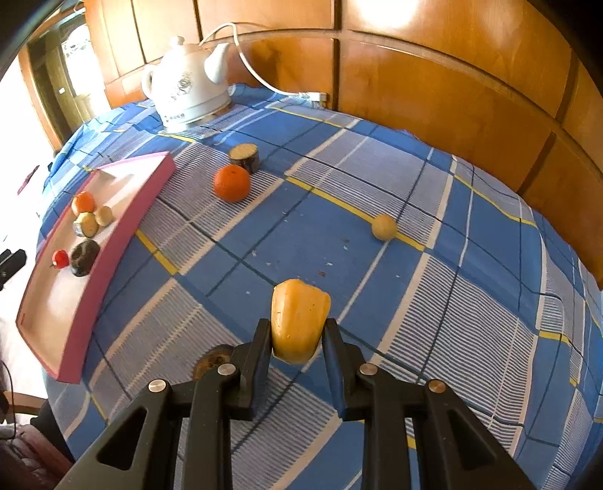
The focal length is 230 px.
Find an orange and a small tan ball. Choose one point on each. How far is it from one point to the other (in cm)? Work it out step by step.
Orange: at (231, 181), depth ~ 20.9 cm
Small tan ball: at (384, 227), depth ~ 19.3 cm
Difference across the image ~ 14.9 cm
Depth difference = 20.9 - 19.3 = 1.6 cm
Distance = sqrt(difference across the image**2 + depth difference**2) = sqrt(14.9**2 + 1.6**2) = 15.0 cm
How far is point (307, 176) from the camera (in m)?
0.249
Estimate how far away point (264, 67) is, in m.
0.362
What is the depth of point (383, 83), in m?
0.280
